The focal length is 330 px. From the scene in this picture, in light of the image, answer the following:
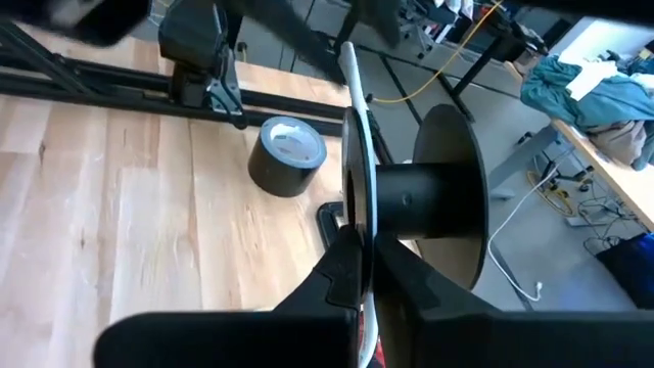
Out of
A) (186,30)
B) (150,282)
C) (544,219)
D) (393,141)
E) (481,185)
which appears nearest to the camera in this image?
(481,185)

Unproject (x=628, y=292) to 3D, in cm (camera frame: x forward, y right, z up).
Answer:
(240.8, 217.6, -79.4)

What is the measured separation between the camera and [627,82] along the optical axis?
55.48 inches

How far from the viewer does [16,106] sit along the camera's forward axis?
1.375 feet

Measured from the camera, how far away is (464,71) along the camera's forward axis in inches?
149.21

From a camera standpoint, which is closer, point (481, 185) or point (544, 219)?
point (481, 185)

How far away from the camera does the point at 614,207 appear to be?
2.91 m

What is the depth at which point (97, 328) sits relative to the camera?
318mm

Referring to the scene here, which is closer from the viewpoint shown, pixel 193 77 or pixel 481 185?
pixel 481 185

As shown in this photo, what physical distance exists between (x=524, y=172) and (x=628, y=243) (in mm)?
891

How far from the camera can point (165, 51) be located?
447mm

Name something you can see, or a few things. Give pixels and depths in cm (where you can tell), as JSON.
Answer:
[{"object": "thin black disc", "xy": [369, 194], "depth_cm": 10.5}, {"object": "white cable", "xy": [352, 71]}]

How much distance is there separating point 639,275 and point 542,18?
3432 millimetres

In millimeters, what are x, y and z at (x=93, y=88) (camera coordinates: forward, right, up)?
(451, -332, 134)

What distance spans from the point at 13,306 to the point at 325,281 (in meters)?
0.39

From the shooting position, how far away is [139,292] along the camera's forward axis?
35.2cm

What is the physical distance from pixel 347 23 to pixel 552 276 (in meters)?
2.22

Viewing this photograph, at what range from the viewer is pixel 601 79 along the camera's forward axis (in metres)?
1.45
